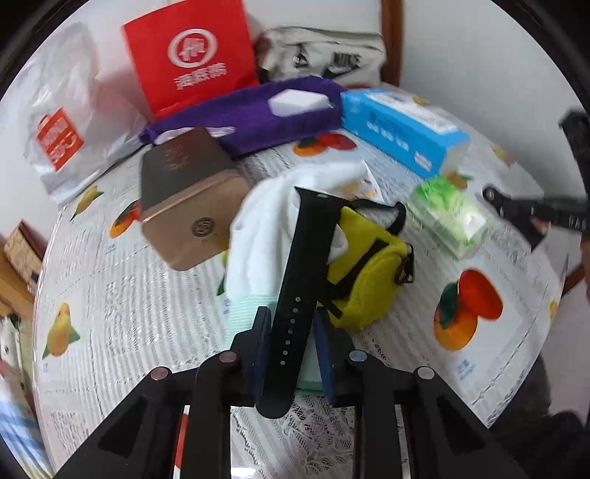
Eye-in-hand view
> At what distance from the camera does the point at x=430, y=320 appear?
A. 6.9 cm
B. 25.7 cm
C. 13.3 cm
C
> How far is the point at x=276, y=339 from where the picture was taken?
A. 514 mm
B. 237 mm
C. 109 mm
C
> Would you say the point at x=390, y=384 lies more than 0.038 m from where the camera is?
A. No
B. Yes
B
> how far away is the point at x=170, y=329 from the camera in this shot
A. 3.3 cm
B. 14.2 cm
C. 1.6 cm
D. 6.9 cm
B
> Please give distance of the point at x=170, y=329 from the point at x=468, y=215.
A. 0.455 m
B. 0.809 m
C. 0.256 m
C
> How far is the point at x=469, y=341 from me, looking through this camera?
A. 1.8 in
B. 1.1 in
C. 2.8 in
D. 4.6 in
D
